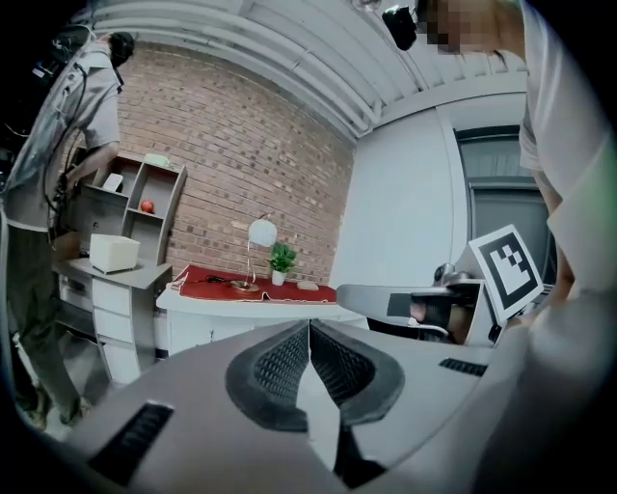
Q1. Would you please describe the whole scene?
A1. A wide-angle view over a gripper's dark, textured jaws shows a room with a brick wall and a white beamed ceiling. A white table with a red cloth holds a lamp and a green potted plant, and a shelved desk with drawers stands to the left. One person stands by the desk on the left, and another is close by on the right, near a black and white square marker.

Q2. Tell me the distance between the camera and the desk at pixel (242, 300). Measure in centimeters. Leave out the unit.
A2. 54.4

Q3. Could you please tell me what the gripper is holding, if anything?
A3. Nothing that can be seen.

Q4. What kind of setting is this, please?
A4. An indoor room with a brick wall.

